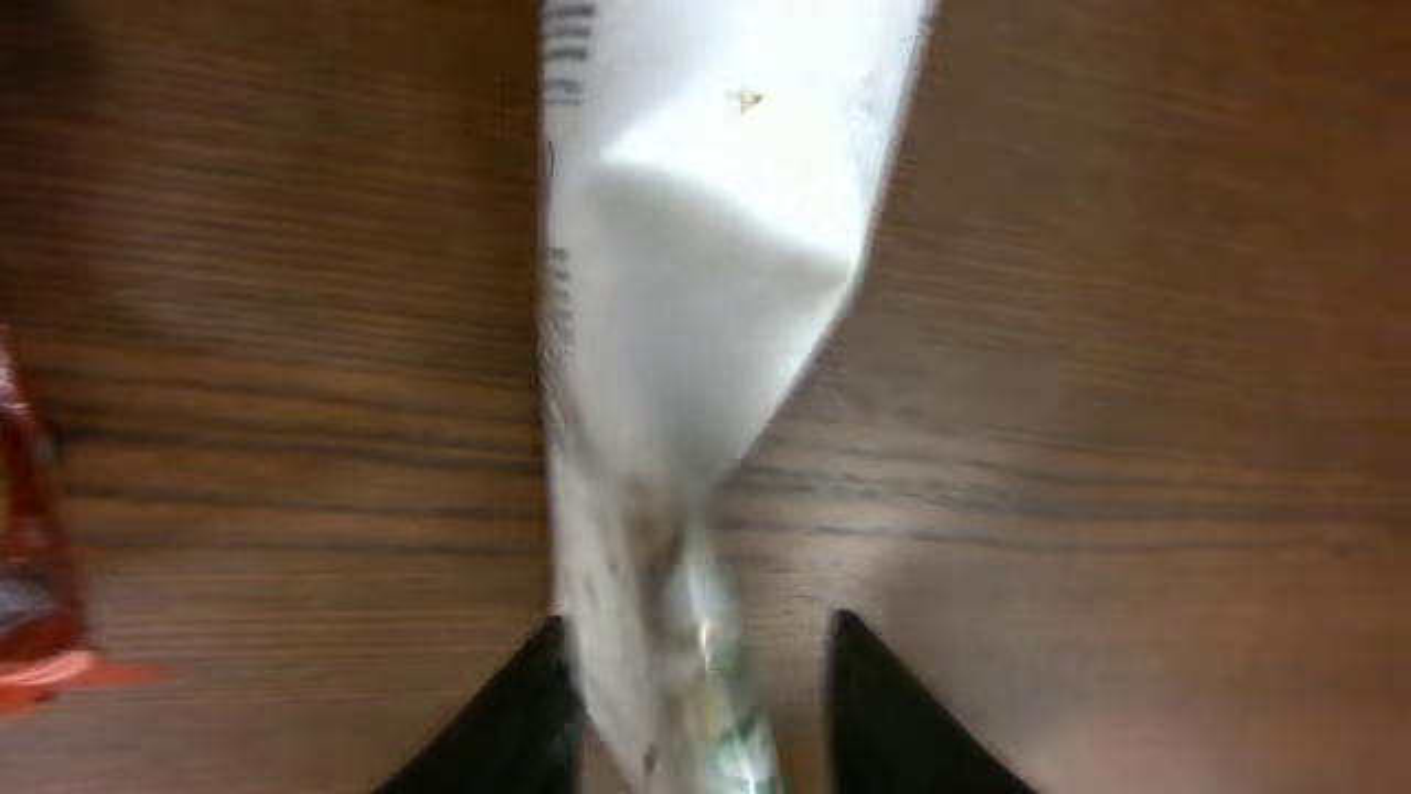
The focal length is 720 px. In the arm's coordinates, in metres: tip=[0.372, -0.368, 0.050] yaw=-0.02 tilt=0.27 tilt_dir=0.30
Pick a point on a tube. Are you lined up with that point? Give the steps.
Tube: at (728, 100)
Where the gripper would land: (652, 517)
Error right in the picture ~ 0.013 m
Error up in the picture ~ 0.069 m
Picture right, in the arm's axes = (cos(yaw), sin(yaw)) = (cos(-0.02), sin(-0.02)) = (1.000, -0.020)
Picture up, in the arm's axes = (-sin(yaw), cos(yaw)) = (0.020, 1.000)
Move = error right * picture right + error up * picture up = 0.013 * (1.000, -0.020) + 0.069 * (0.020, 1.000) = (0.014, 0.069) m
Goal = tip + move = (0.372, -0.368) + (0.014, 0.069) = (0.386, -0.299) m
Distance to move = sqrt(0.014**2 + 0.069**2) = 0.070 m
Lined up (within 0.02 m)? 0.070 >= 0.02, so no
